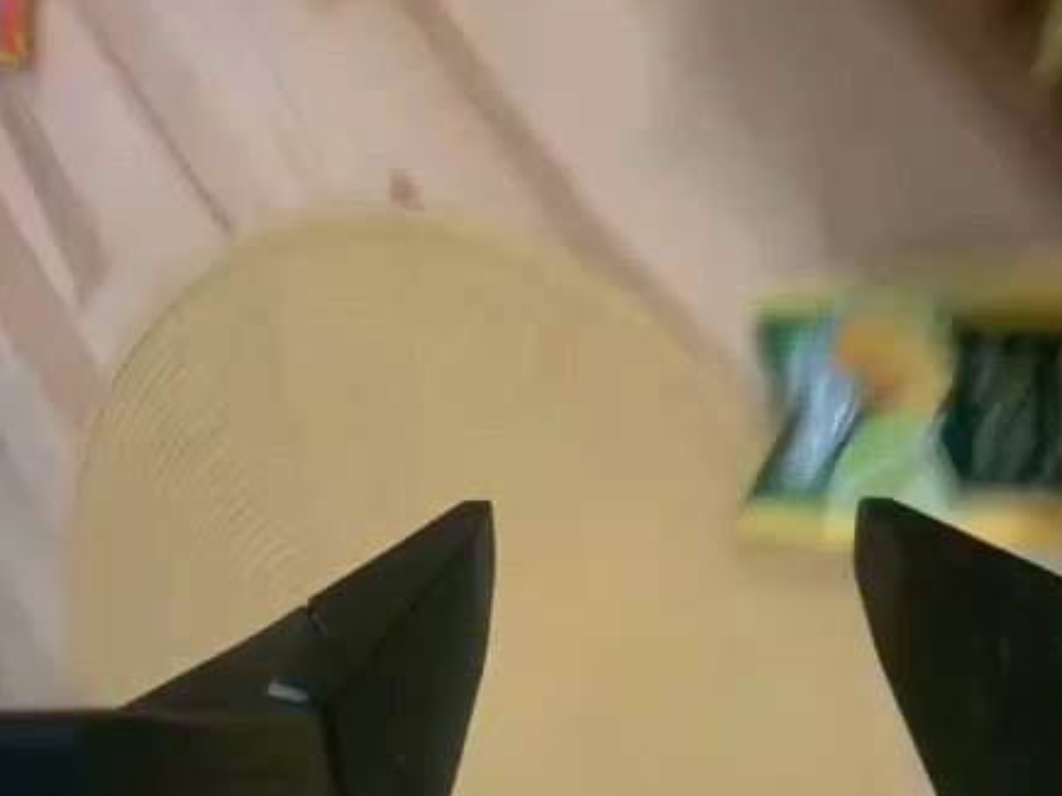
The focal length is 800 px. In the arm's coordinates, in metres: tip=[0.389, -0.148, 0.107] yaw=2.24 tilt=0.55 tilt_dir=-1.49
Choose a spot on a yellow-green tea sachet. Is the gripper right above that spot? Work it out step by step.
Yellow-green tea sachet: at (911, 413)
Spot straight below the gripper: (853, 455)
Offset right in the picture ≈ 0.014 m
Offset up in the picture ≈ 0.012 m
Picture right, in the arm's axes = (cos(yaw), sin(yaw)) = (cos(2.24), sin(2.24)) = (-0.620, 0.784)
Picture up, in the arm's axes = (-sin(yaw), cos(yaw)) = (-0.784, -0.620)
Move = offset right * picture right + offset up * picture up = 0.014 * (-0.620, 0.784) + 0.012 * (-0.784, -0.620) = (-0.018, 0.004) m
Goal = tip + move = (0.389, -0.148) + (-0.018, 0.004) = (0.371, -0.144) m
Length of the move = sqrt((-0.018)^2 + 0.004^2) = 0.018 m
Lined up (within 0.02 m)? 0.018 < 0.02, so yes
